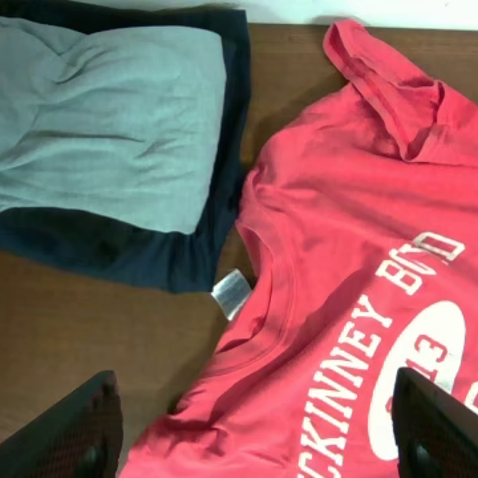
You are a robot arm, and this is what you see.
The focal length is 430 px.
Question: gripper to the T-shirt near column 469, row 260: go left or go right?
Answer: right

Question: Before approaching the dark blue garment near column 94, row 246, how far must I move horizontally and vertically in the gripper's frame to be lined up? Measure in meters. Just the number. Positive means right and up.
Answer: (-0.14, -0.09)

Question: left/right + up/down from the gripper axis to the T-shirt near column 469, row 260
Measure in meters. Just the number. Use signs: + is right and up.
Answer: (0.19, -0.12)

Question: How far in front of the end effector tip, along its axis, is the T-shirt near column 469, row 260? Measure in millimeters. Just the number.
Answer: 271

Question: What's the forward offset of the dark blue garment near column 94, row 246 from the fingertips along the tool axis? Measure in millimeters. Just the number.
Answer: 254

